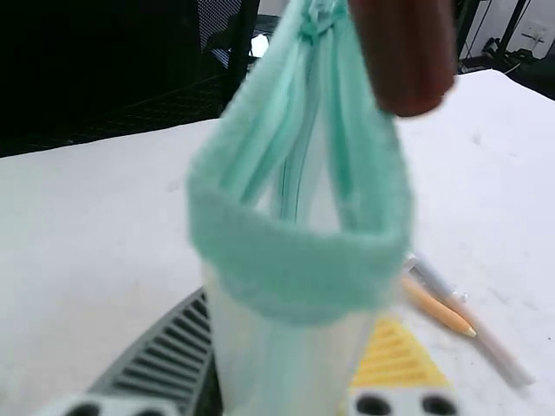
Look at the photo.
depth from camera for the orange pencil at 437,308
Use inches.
11.5 in.
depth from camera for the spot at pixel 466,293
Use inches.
12.3 in.
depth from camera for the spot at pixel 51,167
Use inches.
15.5 in.
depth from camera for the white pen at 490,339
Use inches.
10.9 in.
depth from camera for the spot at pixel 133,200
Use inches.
14.6 in.
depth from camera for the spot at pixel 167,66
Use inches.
23.0 in.
